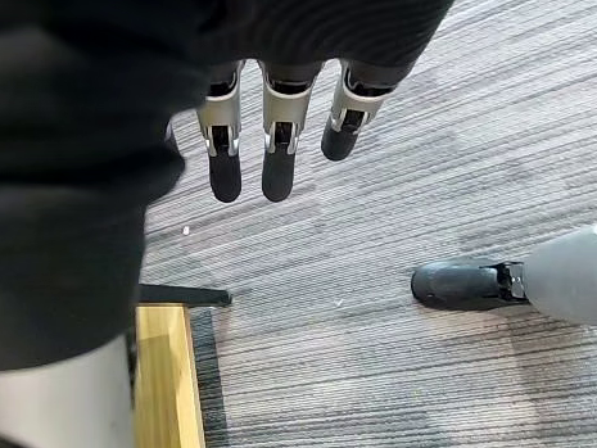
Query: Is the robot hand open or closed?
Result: The hand is open, with its fingers spread apart from the digit on the right.
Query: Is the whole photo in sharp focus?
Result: No, the dark part at the left is blurry, while the streaked surface is fairly clear.
Query: Say the depth of the floor near (439, 90). [cm]
Result: From the lens, the floor near (439, 90) is about 59.9 cm away.
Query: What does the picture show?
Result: A close view of robotic fingers with black tips above a grey streaked surface, with a piece of light wood at the lower left.
